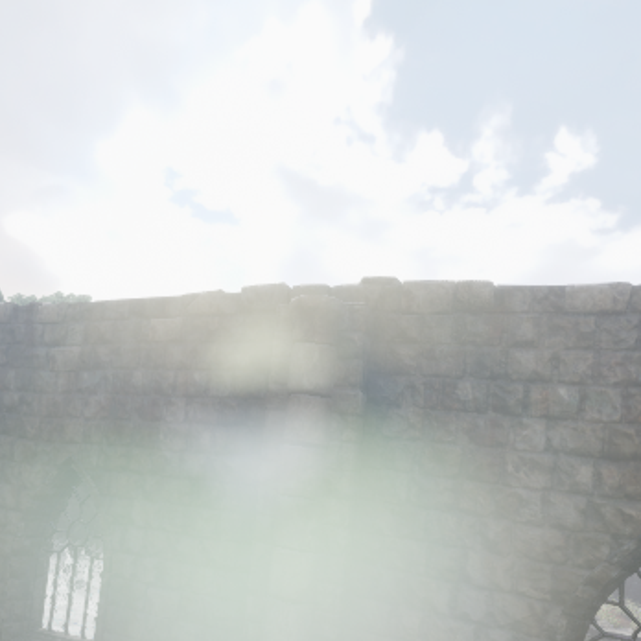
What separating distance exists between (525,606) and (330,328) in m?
4.03

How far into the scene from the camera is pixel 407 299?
794cm

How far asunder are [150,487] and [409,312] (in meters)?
4.68

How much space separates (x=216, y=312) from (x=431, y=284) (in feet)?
10.5

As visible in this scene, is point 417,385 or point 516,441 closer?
point 516,441

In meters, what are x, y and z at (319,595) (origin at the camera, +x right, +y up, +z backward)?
(-0.02, -3.53, -7.14)

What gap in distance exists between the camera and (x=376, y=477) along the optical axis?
25.0 ft

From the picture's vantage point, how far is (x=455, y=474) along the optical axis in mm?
7325

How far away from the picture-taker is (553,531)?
6.81 metres

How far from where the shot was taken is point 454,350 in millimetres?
7703

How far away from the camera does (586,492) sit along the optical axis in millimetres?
6819

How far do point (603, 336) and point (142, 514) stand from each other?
6.75 metres

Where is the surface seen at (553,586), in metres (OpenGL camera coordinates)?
(2.63, -3.06, -6.65)

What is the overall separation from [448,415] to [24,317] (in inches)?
299

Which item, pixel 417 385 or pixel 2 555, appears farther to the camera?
pixel 2 555

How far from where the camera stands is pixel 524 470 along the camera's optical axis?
7.09m

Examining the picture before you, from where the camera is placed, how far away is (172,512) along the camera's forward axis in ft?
27.7

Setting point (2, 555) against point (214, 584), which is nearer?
point (214, 584)

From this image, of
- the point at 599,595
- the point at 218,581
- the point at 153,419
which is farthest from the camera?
the point at 153,419

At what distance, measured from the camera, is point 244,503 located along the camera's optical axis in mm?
8135

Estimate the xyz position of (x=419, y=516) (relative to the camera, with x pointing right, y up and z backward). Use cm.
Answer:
(122, -251, -733)

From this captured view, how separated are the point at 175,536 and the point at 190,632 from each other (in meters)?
1.39

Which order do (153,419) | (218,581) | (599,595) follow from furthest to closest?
1. (153,419)
2. (218,581)
3. (599,595)
